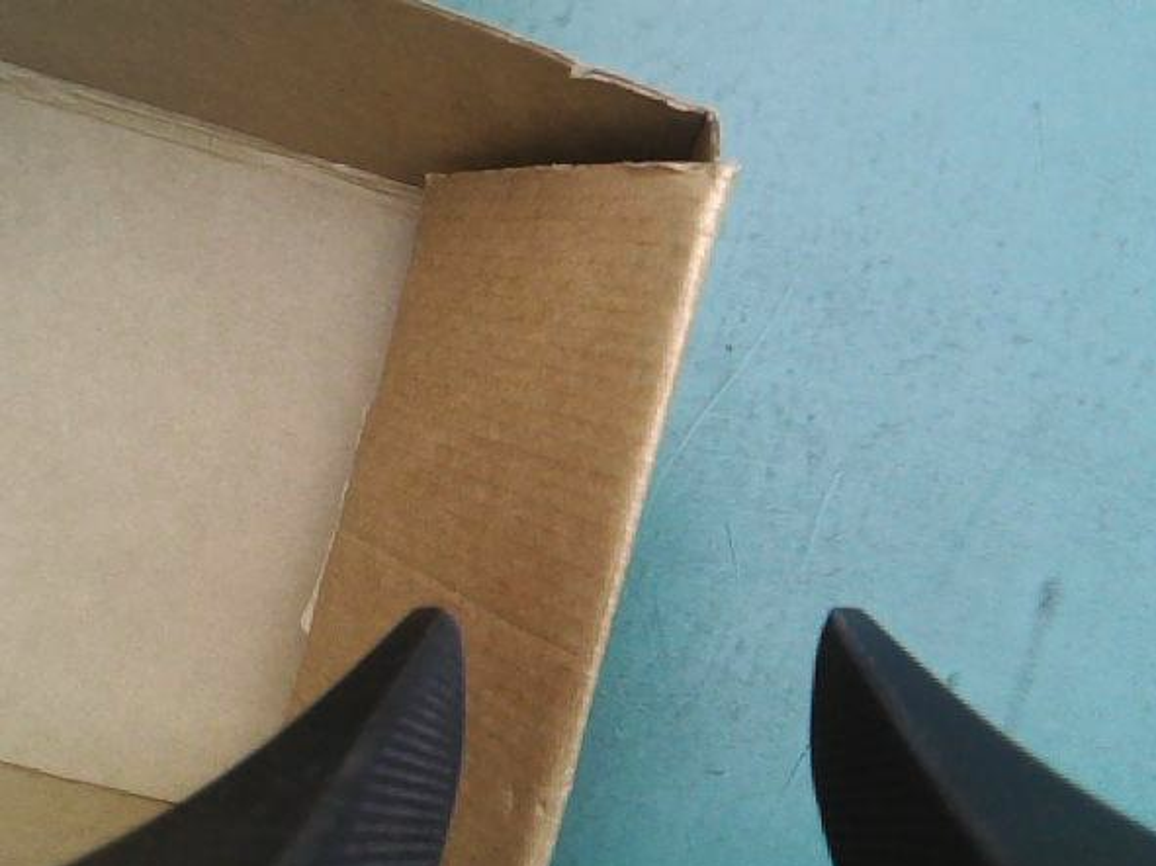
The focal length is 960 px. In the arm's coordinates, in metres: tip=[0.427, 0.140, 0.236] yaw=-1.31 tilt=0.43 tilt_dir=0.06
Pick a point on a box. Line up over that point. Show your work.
Box: pixel (355, 262)
Going straight down, the gripper lands at: (615, 640)
Error right in the image ≈ -0.063 m
Error up in the image ≈ 0.084 m
Image right, in the arm's axes = (cos(yaw), sin(yaw)) = (cos(-1.31), sin(-1.31)) = (0.258, -0.966)
Image up, in the arm's axes = (-sin(yaw), cos(yaw)) = (0.966, 0.258)
Move = error right × image right + error up × image up = -0.063 × (0.258, -0.966) + 0.084 × (0.966, 0.258) = (0.065, 0.083) m
Goal = tip + move = (0.427, 0.140) + (0.065, 0.083) = (0.492, 0.223) m
Length of the move = √(0.065² + 0.083²) = 0.105 m
Lined up before moving (within 0.02 m)? 0.105 ≥ 0.02, so no
